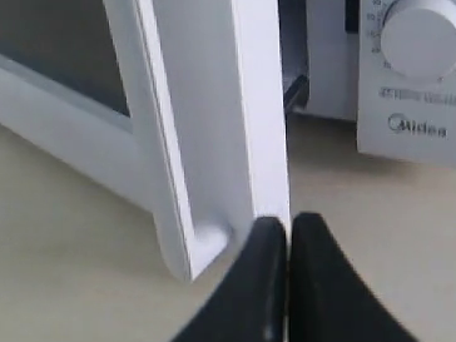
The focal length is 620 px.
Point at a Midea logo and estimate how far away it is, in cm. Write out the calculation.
Position in the image: (400, 123)
Edges: (388, 122), (447, 129)
Apparent size = sqrt((447 - 388)^2 + (129 - 122)^2) = 59 px
True size ≈ 3.4 cm
Depth = focal length * true size / apparent size = 620 * 3.4 / 59 = 35.7 cm
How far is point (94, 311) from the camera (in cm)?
33.0
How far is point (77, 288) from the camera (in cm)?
34.4
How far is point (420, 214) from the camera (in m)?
0.375
